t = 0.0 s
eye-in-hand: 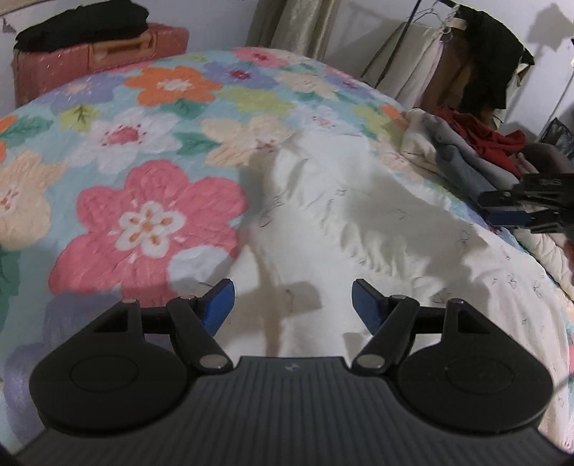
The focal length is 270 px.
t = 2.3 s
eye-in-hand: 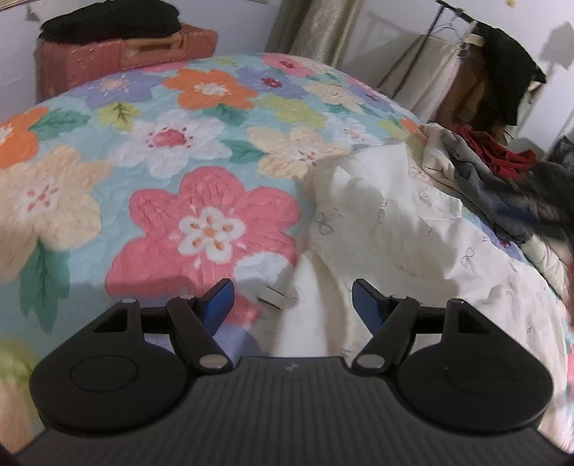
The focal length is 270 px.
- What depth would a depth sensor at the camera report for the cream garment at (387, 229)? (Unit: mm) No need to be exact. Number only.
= 247
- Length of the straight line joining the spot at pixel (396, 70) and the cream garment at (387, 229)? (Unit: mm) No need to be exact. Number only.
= 1161
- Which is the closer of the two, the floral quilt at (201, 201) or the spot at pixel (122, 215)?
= spot at pixel (122, 215)
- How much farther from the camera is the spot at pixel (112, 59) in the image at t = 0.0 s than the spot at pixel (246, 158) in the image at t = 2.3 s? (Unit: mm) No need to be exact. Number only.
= 89
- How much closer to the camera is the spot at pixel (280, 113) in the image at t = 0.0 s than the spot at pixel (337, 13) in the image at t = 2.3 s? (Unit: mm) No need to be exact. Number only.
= 497
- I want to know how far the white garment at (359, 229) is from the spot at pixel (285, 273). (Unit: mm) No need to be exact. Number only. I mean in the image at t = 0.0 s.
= 88
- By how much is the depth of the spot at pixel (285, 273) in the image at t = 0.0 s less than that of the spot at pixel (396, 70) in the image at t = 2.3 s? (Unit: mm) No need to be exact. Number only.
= 868
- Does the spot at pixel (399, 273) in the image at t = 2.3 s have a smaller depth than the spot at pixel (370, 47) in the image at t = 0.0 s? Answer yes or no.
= Yes.
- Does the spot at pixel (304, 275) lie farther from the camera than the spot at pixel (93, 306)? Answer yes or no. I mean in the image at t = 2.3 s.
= Yes.
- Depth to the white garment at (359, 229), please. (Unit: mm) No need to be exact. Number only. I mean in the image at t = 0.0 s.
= 233
